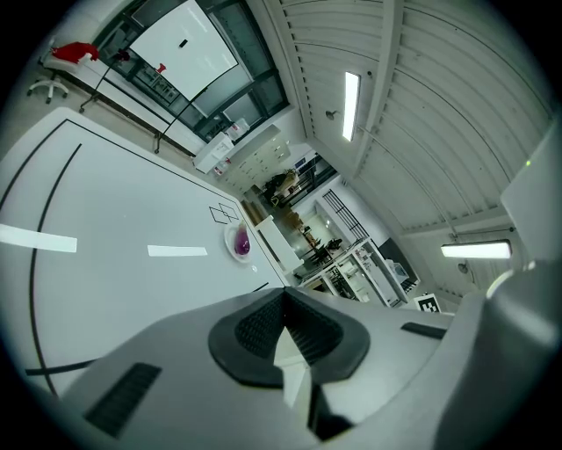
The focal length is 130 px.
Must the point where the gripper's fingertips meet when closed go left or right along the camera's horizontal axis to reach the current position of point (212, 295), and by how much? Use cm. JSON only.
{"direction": "left", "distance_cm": 12.4}

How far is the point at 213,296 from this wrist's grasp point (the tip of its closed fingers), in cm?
16.9

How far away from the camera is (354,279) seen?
8.310 ft

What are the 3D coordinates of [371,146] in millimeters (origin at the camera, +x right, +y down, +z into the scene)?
(1709, -1477, 1978)

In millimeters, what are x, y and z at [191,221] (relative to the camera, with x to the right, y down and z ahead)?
(-201, -10, 274)

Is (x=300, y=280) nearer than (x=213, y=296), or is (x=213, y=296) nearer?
(x=213, y=296)

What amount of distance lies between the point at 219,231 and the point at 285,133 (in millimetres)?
3655

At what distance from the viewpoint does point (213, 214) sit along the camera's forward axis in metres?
0.377

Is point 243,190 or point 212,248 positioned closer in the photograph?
point 212,248

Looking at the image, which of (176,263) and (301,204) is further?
(301,204)

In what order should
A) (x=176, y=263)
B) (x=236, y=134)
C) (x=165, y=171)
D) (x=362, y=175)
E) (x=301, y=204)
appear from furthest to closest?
1. (x=301, y=204)
2. (x=362, y=175)
3. (x=236, y=134)
4. (x=165, y=171)
5. (x=176, y=263)

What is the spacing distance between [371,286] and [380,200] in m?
2.011

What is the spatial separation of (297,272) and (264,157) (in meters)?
2.899

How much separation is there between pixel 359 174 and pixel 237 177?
299.6 centimetres

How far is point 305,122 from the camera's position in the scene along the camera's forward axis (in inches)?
117.48

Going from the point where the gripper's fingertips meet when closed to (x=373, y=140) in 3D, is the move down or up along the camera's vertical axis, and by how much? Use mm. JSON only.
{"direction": "up", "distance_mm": 1560}

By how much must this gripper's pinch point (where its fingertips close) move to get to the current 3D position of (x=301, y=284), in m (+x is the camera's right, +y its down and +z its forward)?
(0.471, 1.217, 2.591)

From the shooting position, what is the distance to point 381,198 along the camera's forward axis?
269.9 cm

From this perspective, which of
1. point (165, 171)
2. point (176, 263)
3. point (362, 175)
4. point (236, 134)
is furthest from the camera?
point (362, 175)

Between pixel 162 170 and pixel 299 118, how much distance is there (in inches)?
148.31

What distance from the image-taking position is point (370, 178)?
266.9cm

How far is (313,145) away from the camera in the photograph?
3526 millimetres

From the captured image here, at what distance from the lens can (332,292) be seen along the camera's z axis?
241.6 centimetres

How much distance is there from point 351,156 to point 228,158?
9.462 feet

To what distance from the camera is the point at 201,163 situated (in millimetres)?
2139

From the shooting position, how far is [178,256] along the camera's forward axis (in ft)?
0.631

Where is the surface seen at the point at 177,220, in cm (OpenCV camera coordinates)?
(-20.9, -1.1, 23.6)
